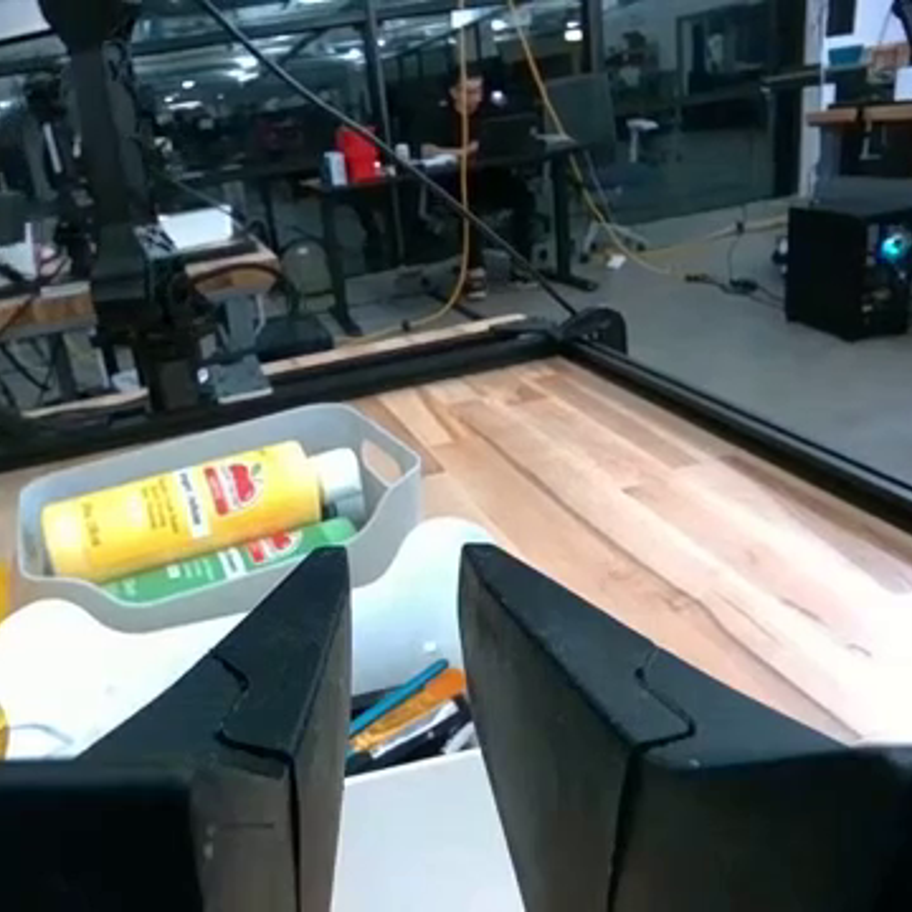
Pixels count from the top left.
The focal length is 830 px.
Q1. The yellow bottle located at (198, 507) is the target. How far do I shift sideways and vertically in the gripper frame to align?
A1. Left: 8.1 cm; down: 11.0 cm

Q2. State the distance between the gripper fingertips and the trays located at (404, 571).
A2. ~23.6 cm

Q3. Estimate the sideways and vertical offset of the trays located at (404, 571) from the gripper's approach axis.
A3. Right: 1.5 cm; down: 10.9 cm

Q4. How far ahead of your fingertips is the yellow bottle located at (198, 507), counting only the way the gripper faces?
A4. ~27.6 cm

